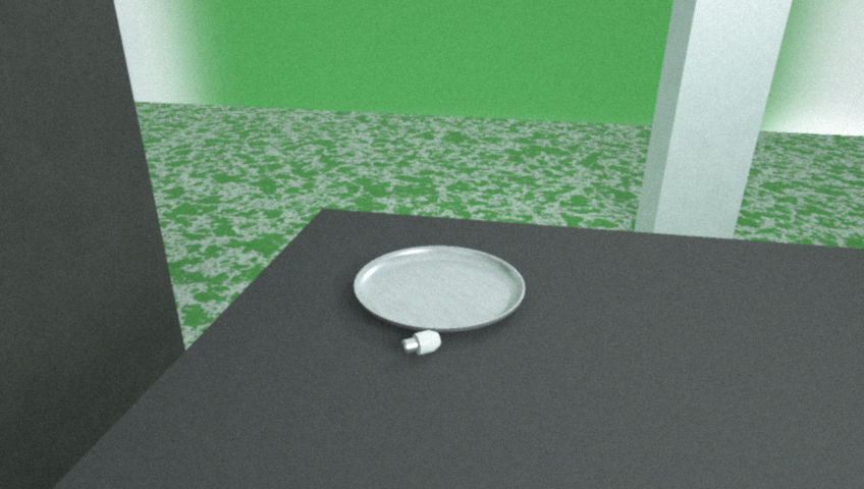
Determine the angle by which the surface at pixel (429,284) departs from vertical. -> roughly 90°
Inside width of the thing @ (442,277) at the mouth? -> roughly 7 in
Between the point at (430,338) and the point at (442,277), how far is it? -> roughly 6 in
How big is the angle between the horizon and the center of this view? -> roughly 25°
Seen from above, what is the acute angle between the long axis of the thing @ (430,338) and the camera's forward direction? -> roughly 65°
